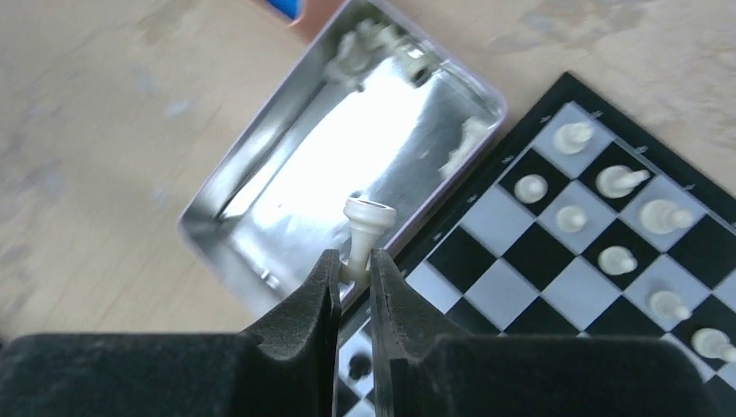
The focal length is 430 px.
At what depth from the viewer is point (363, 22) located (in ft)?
0.900

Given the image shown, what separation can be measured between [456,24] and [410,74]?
4.7 cm

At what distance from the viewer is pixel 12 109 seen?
37.1 cm

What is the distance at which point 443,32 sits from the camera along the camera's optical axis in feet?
0.949

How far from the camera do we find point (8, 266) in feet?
1.223

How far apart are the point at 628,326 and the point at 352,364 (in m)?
0.167

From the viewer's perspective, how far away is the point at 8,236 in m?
0.372

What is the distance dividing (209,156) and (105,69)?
12.2cm

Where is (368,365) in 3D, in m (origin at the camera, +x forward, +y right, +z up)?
(0.280, 0.000, -0.102)

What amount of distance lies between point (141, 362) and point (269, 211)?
286mm

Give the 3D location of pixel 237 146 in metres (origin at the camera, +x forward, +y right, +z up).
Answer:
(0.270, -0.082, 0.039)

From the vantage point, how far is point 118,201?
1.134ft

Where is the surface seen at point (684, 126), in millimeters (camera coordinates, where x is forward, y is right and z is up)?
(257, 188, 48)

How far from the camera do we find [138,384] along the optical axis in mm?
31

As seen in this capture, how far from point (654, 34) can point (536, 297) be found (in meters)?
0.173

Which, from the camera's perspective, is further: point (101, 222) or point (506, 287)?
point (101, 222)

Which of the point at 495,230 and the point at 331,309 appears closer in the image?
the point at 331,309

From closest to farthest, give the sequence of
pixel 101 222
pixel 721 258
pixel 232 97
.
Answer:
pixel 721 258
pixel 232 97
pixel 101 222

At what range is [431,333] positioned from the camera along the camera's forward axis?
0.077 meters

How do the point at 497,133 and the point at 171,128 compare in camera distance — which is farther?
the point at 171,128

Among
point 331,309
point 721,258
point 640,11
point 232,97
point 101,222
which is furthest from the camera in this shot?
point 101,222

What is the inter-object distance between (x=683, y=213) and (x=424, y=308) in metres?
0.222

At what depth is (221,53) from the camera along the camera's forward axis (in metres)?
0.325
